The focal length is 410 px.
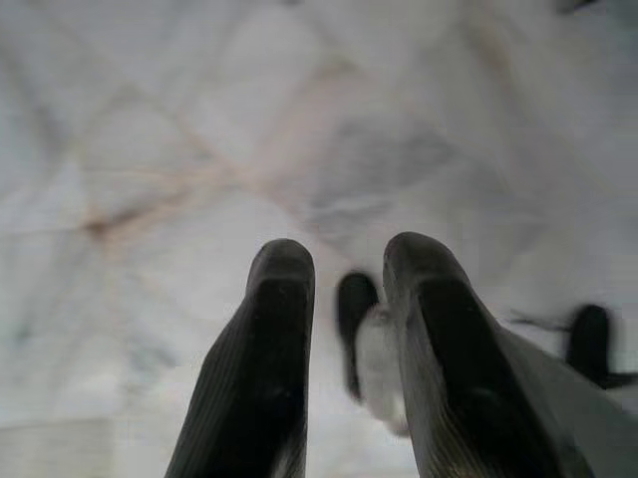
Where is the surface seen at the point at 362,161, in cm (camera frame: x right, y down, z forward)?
(6.4, -11.7, 63.6)

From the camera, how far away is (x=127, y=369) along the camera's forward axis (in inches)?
25.77

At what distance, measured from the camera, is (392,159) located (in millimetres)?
641

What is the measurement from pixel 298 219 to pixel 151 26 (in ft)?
1.574

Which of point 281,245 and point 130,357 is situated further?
point 130,357

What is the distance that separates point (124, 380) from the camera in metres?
0.655

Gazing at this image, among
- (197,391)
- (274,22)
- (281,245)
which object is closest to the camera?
(197,391)

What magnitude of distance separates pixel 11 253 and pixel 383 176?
646 mm

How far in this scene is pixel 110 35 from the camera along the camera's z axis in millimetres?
767

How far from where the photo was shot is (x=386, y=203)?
0.631 meters

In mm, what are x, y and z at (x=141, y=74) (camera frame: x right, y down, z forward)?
(-334, -301, 748)

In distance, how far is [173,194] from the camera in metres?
0.661

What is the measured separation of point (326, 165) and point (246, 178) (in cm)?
12.8

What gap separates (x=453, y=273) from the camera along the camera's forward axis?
7.7 cm

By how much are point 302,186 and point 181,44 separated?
0.370 m

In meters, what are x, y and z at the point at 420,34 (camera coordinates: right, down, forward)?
(0.178, -0.365, 0.728)

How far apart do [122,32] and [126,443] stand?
0.736 metres

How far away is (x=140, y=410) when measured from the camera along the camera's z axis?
653 mm

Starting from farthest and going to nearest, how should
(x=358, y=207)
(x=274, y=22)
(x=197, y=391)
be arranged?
1. (x=274, y=22)
2. (x=358, y=207)
3. (x=197, y=391)

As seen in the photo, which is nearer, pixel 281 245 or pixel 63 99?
pixel 281 245

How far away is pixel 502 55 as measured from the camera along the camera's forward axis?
0.761 metres

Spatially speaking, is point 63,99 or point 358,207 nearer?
point 358,207

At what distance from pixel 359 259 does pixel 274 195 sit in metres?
0.166
